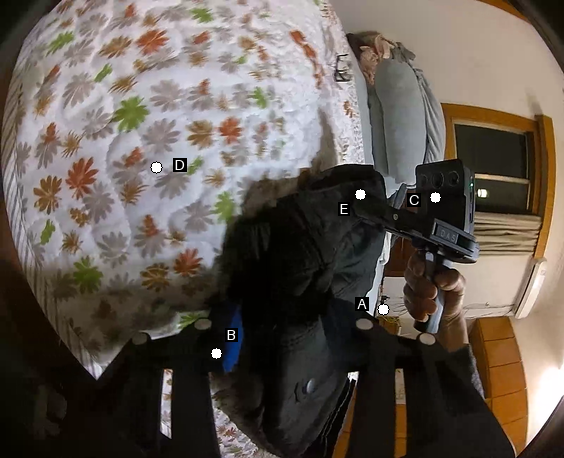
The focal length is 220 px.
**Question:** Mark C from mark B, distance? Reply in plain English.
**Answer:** ~0.267m

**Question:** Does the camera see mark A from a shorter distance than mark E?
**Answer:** nope

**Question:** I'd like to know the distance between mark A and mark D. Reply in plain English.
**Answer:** approx 2.854m

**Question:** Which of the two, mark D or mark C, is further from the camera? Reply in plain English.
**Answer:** Probably mark C.

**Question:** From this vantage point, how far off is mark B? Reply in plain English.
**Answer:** About 0.062m from the camera.

